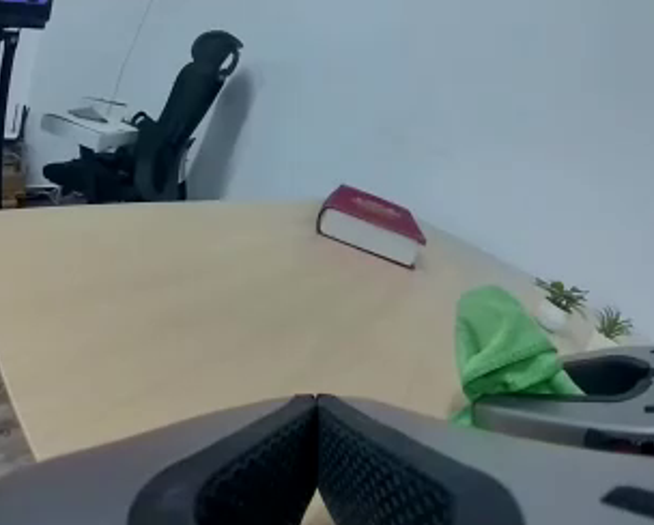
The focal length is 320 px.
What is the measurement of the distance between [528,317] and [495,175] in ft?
2.858

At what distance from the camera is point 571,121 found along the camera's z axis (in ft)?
2.487

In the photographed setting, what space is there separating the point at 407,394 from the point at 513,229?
835 millimetres

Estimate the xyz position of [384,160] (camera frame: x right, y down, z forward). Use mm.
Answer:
(199, -351, 1081)

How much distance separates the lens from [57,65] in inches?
52.01

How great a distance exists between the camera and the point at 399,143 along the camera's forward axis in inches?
41.02

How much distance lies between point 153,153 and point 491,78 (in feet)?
4.065

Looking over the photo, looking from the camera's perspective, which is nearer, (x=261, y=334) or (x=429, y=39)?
(x=261, y=334)

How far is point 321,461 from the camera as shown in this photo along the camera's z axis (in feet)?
0.337

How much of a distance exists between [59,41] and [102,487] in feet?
7.496

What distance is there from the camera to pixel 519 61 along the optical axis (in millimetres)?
794

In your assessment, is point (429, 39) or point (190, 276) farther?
point (429, 39)

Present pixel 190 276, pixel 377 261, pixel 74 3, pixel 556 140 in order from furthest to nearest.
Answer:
pixel 74 3
pixel 556 140
pixel 377 261
pixel 190 276

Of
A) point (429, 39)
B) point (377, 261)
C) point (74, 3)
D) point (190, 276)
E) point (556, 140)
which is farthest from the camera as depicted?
point (74, 3)

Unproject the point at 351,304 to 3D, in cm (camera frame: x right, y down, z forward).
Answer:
(2.7, 4.6, 35.3)

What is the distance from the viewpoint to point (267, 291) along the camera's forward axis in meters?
0.318

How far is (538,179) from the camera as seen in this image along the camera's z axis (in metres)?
0.837

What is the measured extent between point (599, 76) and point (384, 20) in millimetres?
733

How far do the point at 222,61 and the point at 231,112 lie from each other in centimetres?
30.3

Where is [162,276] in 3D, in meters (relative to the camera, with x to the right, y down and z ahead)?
(-0.148, 0.014, 0.274)

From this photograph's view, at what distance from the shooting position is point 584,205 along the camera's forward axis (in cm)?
78.1

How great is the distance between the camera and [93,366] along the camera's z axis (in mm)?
167

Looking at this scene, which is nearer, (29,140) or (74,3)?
(74,3)
